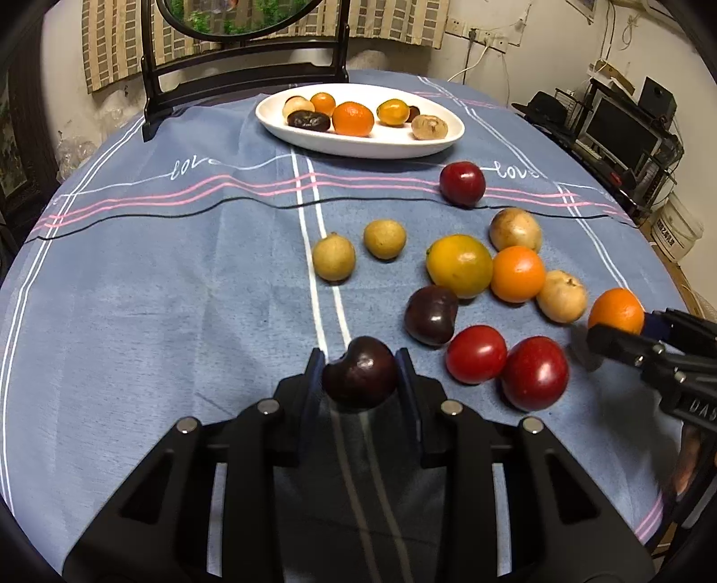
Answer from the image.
1. How long would a straight line from the blue tablecloth at x=179, y=292 to the yellow-green citrus at x=460, y=266 be? I need it in cm. A rough figure will do. Just the number.
17
2. The yellow-green citrus at x=460, y=266: less than 6.3 cm from camera? Return a boolean.
false
3. Give an estimate of the distance between the dark purple plum at x=360, y=375 and the surface at x=288, y=449. I need it in cm. A rough figure will do. Just the number.
5
4. How much extra depth does the white oval plate at x=403, y=146 have over the surface at x=299, y=335? I need it in cm. A rough figure will do. Just the number.
8
5. Next, the distance between the white oval plate at x=403, y=146 and the surface at x=418, y=53. I need it in cm. A rough figure will do. Just the number.
106
6. Could you figure out which of the surface at x=259, y=411 and the dark purple plum at x=360, y=375 is farther away?
dark purple plum at x=360, y=375
